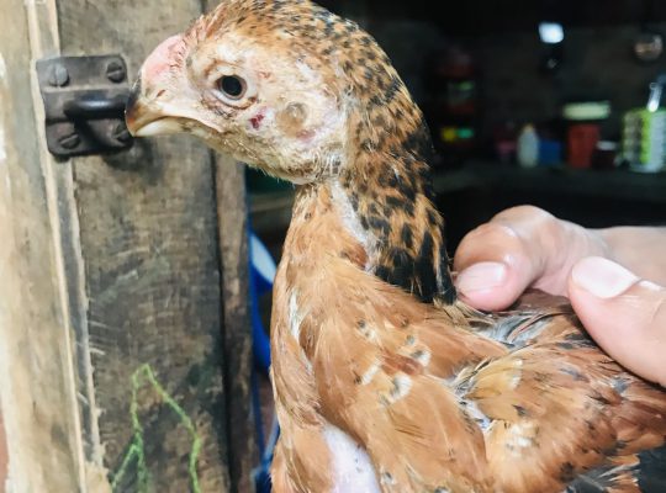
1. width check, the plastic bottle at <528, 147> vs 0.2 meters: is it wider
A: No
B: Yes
A: No
